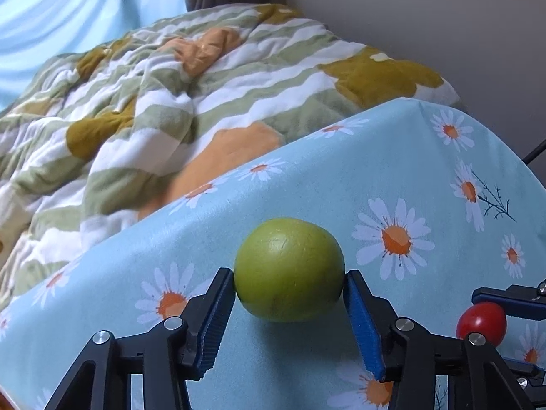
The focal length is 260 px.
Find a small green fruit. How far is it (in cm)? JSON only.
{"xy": [288, 265], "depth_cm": 9.9}
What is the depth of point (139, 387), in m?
0.103
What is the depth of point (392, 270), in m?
0.152
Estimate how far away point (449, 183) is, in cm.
18.9
